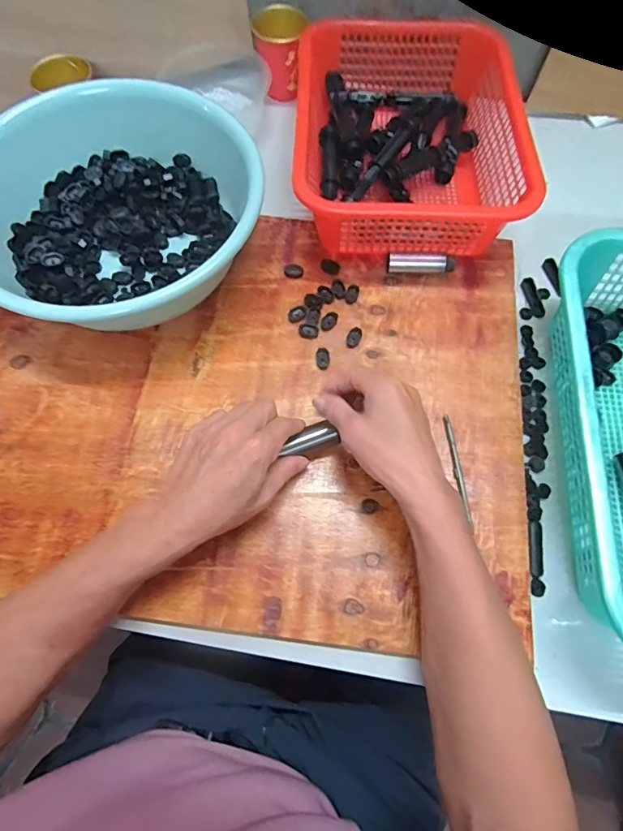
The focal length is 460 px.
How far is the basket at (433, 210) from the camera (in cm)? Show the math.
Edges: (291, 178), (545, 178)
Physical size ~ 30.0 cm
Size in the image = 545 - 291 = 254 px
Distance from the camera = focal length * physical size / size in the image = 460 * 30.0 / 254 = 54.3 cm
